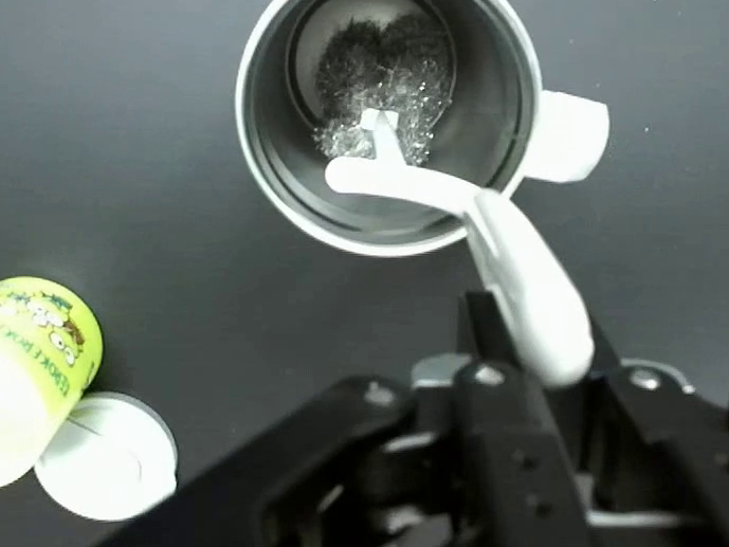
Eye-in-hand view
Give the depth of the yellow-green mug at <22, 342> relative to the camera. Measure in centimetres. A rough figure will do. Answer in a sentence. In this image, the depth of the yellow-green mug at <22, 342> is roughly 40 centimetres.
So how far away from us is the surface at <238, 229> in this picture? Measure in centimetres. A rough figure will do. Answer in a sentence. Along the camera's viewing axis, the surface at <238, 229> is 46 centimetres out.
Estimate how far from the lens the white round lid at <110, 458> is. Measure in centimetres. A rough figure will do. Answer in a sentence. The range from the camera to the white round lid at <110, 458> is 49 centimetres.
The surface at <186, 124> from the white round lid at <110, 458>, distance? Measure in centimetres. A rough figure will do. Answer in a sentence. Between the surface at <186, 124> and the white round lid at <110, 458>, the distance is 21 centimetres.
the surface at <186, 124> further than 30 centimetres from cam yep
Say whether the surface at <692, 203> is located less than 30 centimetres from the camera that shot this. nope
